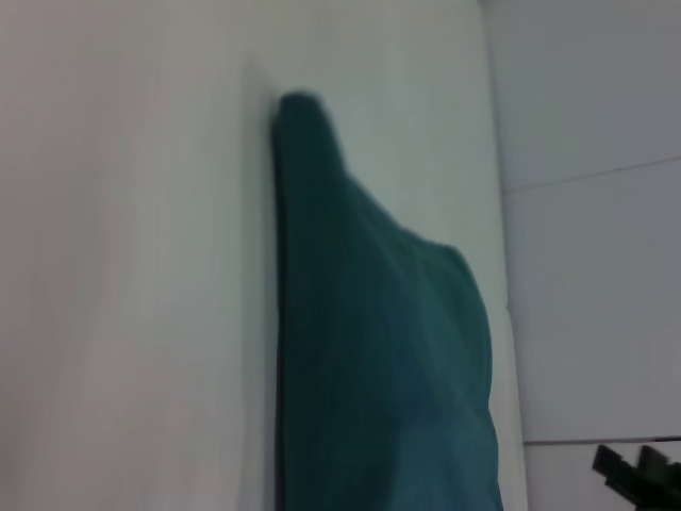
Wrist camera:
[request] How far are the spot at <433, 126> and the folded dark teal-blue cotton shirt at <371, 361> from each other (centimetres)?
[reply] 41.3 cm
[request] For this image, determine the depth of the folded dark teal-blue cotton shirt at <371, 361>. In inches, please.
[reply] 11.5 in
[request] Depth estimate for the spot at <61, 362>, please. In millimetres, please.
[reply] 185 mm
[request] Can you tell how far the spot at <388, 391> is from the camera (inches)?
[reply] 11.4 in
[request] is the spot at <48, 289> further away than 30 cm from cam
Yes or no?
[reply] no
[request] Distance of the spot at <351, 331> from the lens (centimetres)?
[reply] 29.4 cm
